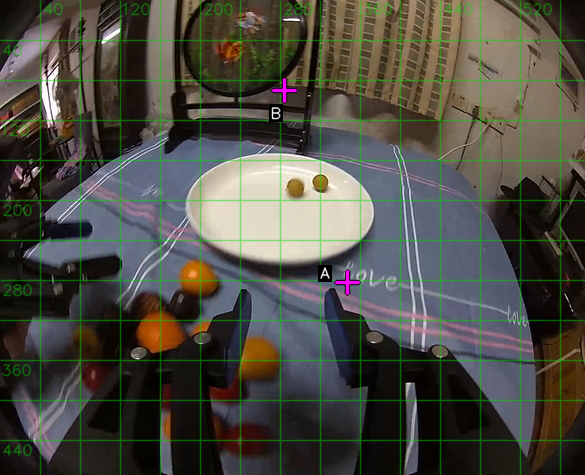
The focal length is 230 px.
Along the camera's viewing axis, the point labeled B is 92.0cm out.
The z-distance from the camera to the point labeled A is 23.5cm.
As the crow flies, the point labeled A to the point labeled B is 103.2cm.
